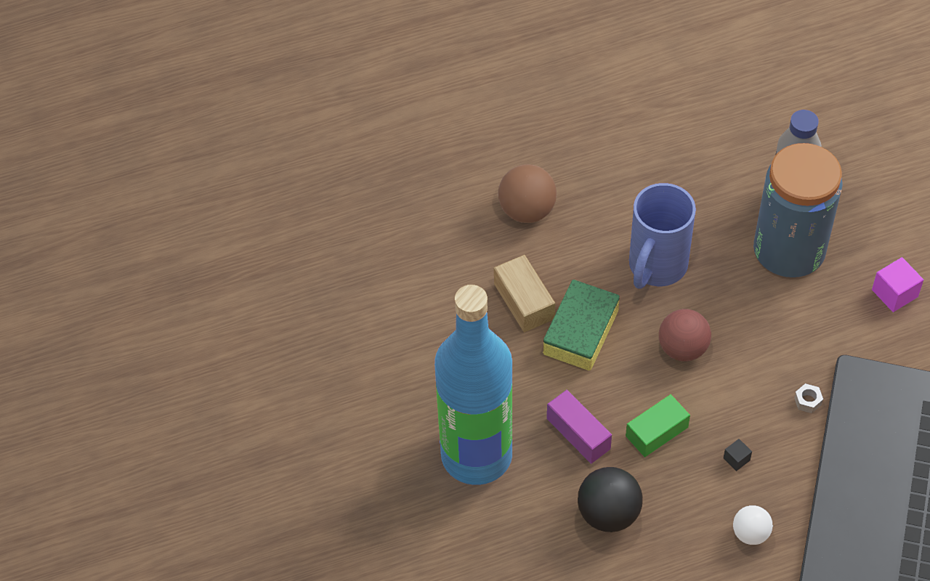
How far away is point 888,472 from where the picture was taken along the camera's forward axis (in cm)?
196.7

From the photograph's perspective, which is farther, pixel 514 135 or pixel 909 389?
pixel 514 135

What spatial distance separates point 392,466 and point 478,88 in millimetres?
523

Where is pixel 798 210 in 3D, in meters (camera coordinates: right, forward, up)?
(0.355, 2.007, 0.085)

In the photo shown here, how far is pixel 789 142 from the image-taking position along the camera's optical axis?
81.64 inches

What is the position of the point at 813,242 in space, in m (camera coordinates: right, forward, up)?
(0.380, 2.058, 0.053)

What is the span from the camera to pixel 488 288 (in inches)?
83.44

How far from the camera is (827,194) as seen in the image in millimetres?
1996

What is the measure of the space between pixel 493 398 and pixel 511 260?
29.1 centimetres

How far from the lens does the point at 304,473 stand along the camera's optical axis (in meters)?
1.996

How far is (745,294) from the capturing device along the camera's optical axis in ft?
6.913

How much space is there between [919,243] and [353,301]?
64.4cm

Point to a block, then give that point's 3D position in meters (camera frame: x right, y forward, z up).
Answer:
(737, 454), at (0.285, 1.973, -0.172)

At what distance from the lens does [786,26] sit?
232.2cm

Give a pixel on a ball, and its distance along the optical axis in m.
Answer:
[609,499], 1.901 m

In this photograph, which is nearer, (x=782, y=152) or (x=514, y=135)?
(x=782, y=152)

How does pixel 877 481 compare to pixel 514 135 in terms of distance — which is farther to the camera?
pixel 514 135

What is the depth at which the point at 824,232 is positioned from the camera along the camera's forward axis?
2.054 m

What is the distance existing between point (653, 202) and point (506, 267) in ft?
0.582
